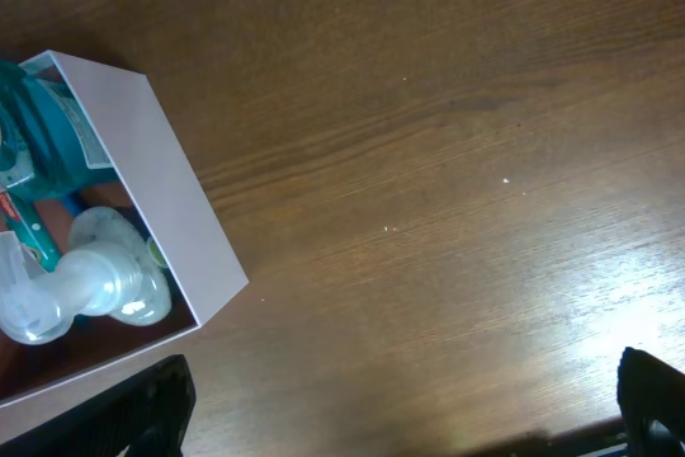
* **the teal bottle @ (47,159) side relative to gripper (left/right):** Left
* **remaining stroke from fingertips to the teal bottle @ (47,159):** 5.9 inches
